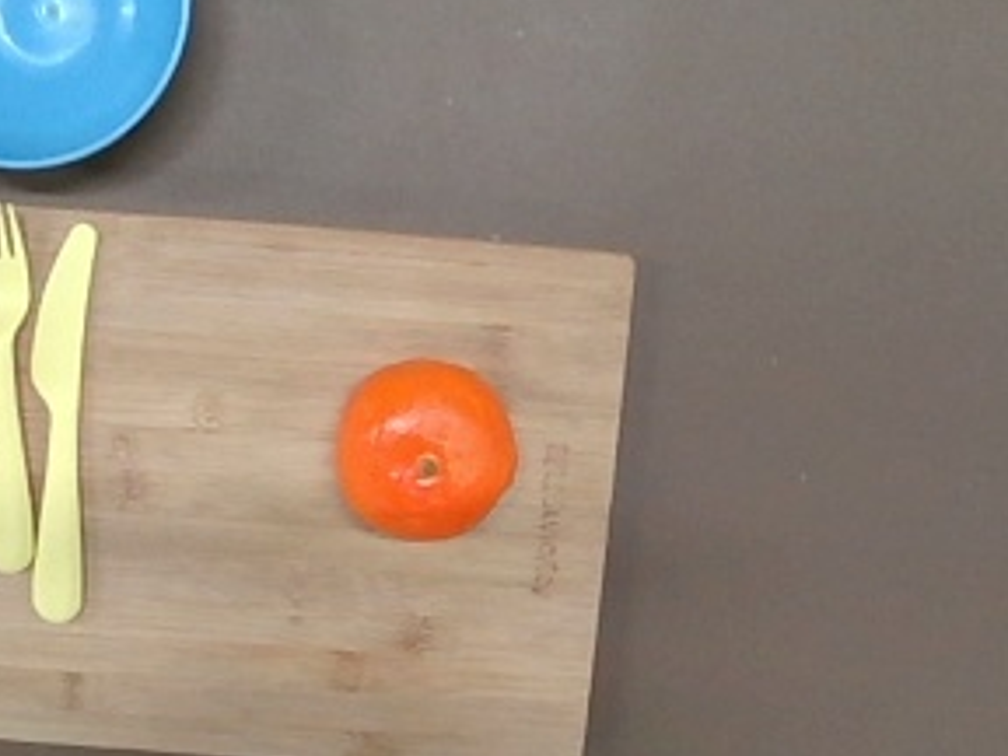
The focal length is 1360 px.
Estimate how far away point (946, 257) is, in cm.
59.6
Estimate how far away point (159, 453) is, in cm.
59.1
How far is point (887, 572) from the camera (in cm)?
61.8
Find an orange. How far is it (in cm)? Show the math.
Position in the image: (421, 453)
Endpoints: (427, 358), (427, 540)
Size in pixels = 540 - 358 = 182 px
True size: about 7.3 cm
Distance from the camera = focal length * true size / size in pixels = 1360 * 7.3 / 182 = 54.5 cm
